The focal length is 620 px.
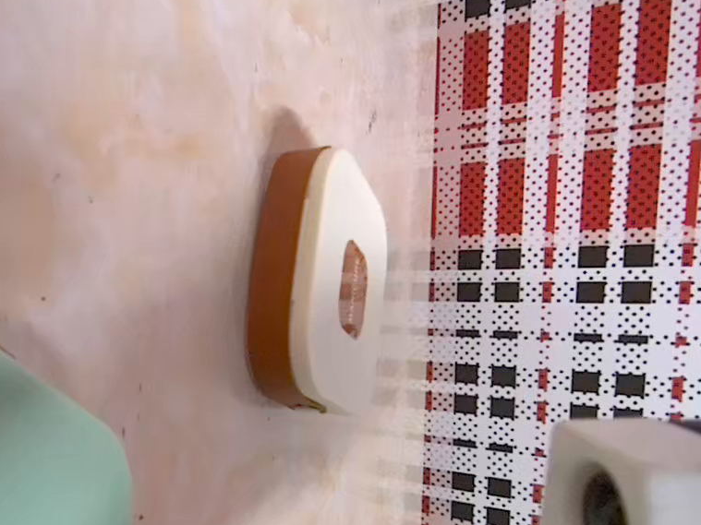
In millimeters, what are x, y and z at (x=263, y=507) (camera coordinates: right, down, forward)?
(-37, 102, 272)

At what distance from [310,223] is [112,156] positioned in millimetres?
109

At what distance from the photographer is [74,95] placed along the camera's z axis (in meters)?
0.155

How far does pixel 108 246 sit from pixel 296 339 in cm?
10.4

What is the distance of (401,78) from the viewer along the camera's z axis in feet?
1.684

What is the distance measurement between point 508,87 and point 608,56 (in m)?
0.078

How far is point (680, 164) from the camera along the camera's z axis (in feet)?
2.194

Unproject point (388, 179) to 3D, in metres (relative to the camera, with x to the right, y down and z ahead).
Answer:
(0.020, -0.053, 0.481)

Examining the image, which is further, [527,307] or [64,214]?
[527,307]

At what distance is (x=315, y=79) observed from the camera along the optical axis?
0.331 meters

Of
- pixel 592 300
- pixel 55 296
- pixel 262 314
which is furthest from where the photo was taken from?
pixel 592 300

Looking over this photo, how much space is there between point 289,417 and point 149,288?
13.5 centimetres

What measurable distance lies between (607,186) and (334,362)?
46.8 centimetres

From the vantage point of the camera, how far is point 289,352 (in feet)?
0.840

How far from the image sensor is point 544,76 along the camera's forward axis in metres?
0.695

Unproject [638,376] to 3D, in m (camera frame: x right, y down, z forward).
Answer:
(0.247, 0.104, 0.676)

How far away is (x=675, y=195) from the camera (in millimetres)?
670

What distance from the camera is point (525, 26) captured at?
0.699 meters

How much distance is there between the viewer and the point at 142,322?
0.601 ft

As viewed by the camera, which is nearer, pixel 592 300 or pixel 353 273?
pixel 353 273

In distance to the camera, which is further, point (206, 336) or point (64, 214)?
point (206, 336)

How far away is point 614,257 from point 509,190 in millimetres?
107

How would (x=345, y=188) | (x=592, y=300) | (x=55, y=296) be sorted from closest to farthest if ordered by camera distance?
1. (x=55, y=296)
2. (x=345, y=188)
3. (x=592, y=300)
